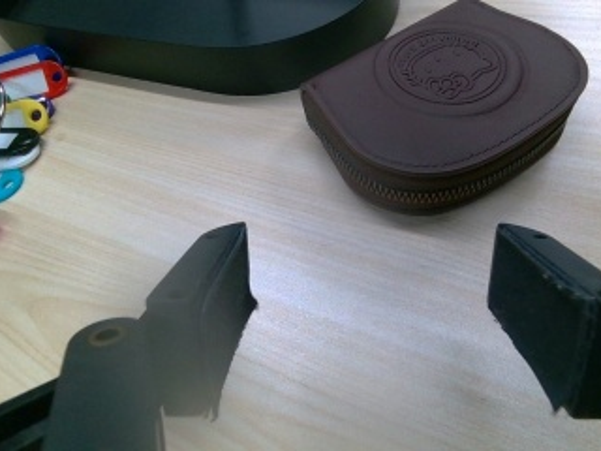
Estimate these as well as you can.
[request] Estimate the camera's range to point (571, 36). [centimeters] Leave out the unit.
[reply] 19.5
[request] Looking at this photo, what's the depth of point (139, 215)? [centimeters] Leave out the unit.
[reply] 18.9
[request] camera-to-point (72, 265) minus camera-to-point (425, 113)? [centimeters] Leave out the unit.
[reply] 3.0
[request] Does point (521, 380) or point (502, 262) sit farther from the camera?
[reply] point (521, 380)
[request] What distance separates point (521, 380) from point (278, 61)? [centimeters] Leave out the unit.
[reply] 17.0
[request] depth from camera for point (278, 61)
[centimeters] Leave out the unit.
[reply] 20.0
